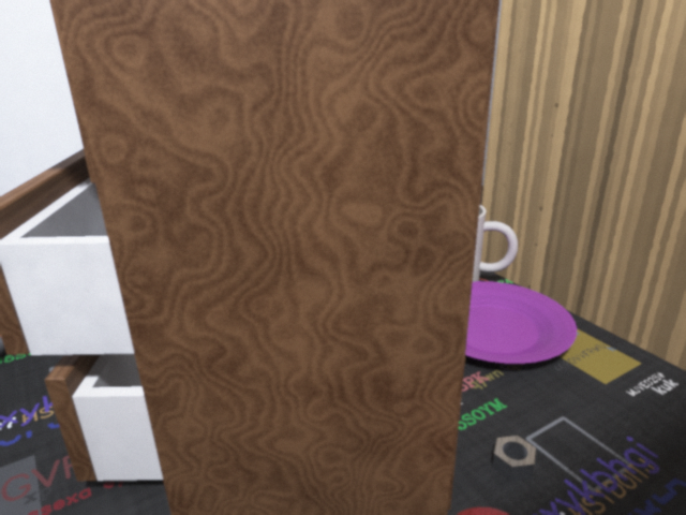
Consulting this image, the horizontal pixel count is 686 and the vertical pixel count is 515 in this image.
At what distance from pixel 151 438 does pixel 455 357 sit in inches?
7.62

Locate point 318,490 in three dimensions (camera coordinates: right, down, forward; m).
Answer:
(-0.014, 0.140, 0.321)

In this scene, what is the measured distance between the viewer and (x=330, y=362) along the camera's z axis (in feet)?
0.919

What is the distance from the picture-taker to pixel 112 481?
0.363 m

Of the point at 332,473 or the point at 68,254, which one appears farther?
the point at 332,473

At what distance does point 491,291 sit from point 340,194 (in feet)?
1.188

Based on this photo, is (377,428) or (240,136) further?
(377,428)

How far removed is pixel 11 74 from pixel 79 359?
64.9cm

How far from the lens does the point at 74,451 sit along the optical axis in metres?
0.333

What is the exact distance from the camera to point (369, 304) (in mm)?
265

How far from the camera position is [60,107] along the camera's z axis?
83.1 cm

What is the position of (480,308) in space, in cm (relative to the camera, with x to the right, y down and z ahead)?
(14.0, 5.2, 54.6)

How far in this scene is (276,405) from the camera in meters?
0.292

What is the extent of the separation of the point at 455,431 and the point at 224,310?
0.494 ft

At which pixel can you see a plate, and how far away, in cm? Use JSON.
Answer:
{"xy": [516, 324], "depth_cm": 51.8}

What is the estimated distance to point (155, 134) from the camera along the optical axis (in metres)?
0.228

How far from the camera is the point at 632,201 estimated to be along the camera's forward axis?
2.218ft

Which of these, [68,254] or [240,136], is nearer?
[240,136]

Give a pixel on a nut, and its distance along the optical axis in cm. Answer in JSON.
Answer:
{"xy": [515, 451], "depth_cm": 37.3}
